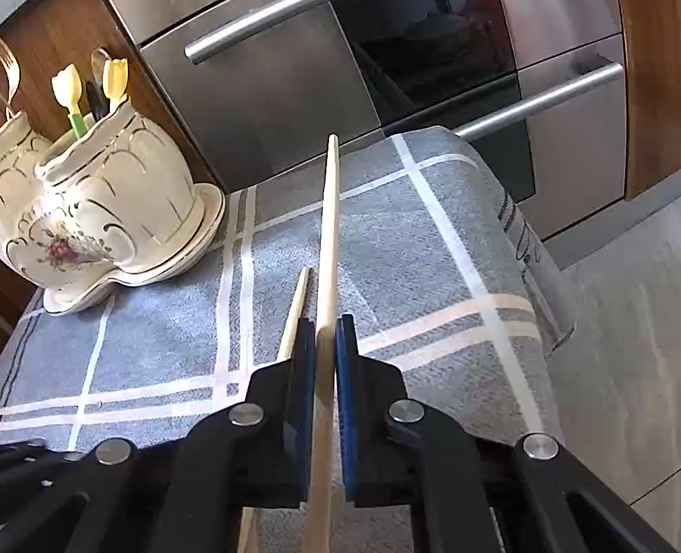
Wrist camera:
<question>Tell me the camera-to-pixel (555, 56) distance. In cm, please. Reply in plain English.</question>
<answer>Pixel (555, 56) sits 44.9cm from the camera.</answer>
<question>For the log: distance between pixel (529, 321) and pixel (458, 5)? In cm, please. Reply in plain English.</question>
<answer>Pixel (529, 321) and pixel (458, 5) sit about 38.8cm from each other.</answer>
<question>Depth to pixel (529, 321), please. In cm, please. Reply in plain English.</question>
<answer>The estimated depth of pixel (529, 321) from the camera is 17.5cm.</answer>
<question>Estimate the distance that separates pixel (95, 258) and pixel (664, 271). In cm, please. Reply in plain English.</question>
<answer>The distance from pixel (95, 258) to pixel (664, 271) is 88.6cm.</answer>
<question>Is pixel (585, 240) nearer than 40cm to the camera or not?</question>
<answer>no</answer>
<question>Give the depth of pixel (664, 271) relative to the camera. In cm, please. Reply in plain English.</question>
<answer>Pixel (664, 271) lies at roughly 64.9cm from the camera.</answer>
